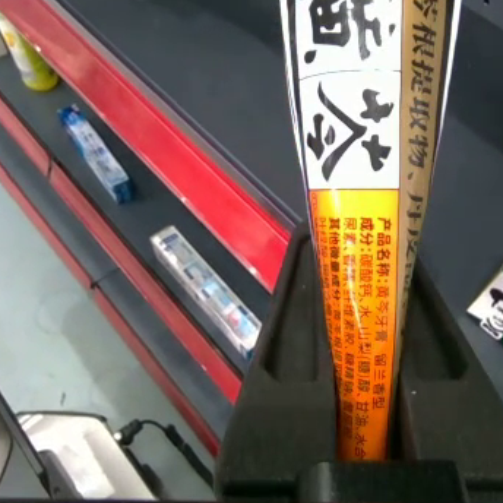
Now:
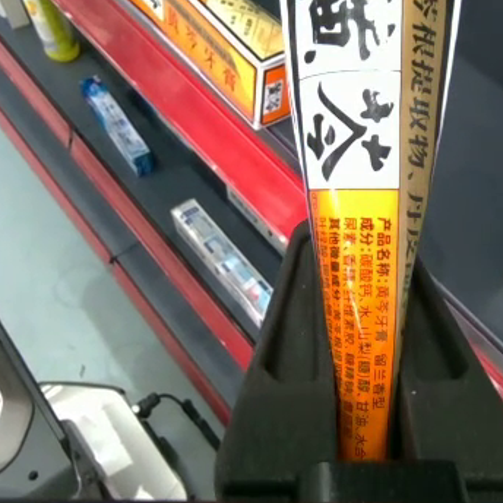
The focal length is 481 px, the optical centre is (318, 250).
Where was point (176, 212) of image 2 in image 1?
[155, 239]
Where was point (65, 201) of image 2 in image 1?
[44, 226]
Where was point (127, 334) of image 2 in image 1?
[109, 359]
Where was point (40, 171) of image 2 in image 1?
[19, 197]
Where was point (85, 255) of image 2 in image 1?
[65, 280]
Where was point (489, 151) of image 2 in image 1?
[449, 184]
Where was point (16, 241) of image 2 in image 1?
out of view
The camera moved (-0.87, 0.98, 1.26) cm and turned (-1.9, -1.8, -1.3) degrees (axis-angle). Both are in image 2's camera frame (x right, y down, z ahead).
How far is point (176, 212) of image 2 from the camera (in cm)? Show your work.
Match in image 1: (155, 239)
Lens distortion: small
With the camera's turn undone = (155, 239) rotated by (1.9, 1.8, 1.3) degrees = (172, 220)
Disparity in y = 220 - 212 = 8 px, too small to triangulate
Estimated depth ≈ 66.3 cm
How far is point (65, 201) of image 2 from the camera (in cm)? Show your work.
Match in image 1: (44, 226)
Lens distortion: small
With the camera's turn undone = (44, 226) rotated by (1.9, 1.8, 1.3) degrees = (64, 205)
Disparity in y = 205 - 201 = 4 px, too small to triangulate
Estimated depth ≈ 112.3 cm
